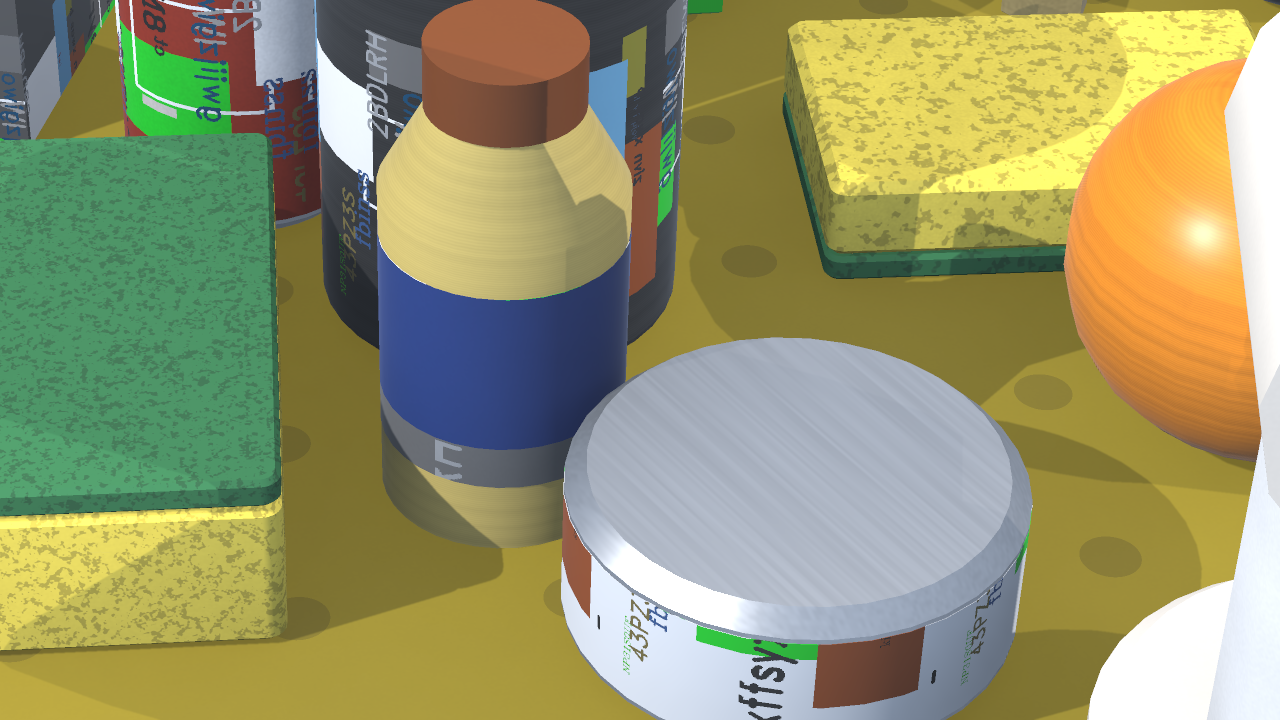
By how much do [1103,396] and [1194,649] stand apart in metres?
0.120

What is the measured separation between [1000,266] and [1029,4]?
0.347 feet

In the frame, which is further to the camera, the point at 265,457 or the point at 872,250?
the point at 872,250

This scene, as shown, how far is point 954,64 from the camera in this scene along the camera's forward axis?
709 millimetres

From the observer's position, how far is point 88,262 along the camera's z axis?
61.3 cm

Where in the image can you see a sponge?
[971,128]

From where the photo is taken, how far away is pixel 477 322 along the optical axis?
22.74 inches

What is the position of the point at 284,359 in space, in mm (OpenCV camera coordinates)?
(-73, 0, 655)

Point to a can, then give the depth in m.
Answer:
[793,537], 0.561 m

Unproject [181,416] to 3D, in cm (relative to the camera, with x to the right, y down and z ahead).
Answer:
(-8.3, 1.0, 57.7)

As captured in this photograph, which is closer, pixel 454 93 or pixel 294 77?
pixel 454 93

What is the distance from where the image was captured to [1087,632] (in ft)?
1.956

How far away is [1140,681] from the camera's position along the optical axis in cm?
53.4

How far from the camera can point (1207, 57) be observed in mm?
714

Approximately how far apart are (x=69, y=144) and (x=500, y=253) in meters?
0.122

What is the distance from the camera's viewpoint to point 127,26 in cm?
66.8

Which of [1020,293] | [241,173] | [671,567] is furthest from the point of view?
[1020,293]

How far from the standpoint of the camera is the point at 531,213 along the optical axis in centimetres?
56.8

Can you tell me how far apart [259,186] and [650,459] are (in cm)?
11.1
